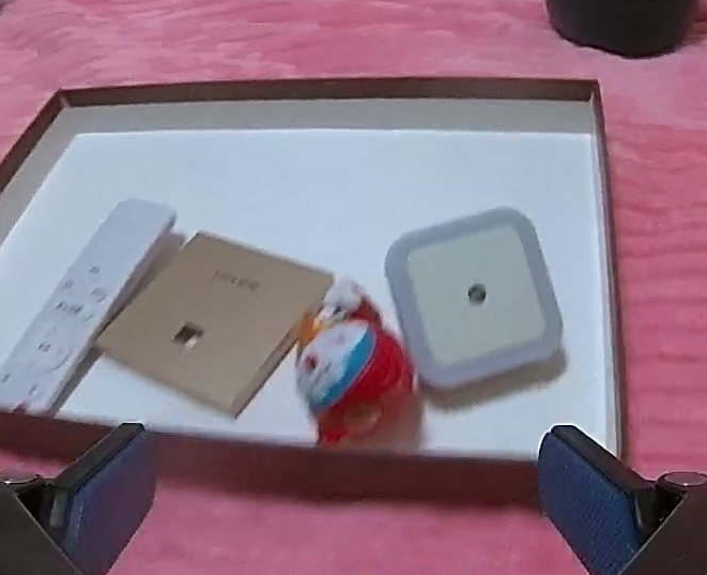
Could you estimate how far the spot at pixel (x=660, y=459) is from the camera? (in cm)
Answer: 29.9
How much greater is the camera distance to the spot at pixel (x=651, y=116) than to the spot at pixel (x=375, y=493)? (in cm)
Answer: 18.0
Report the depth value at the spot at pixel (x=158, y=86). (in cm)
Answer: 48.2
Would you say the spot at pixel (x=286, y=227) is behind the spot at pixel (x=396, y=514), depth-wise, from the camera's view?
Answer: yes
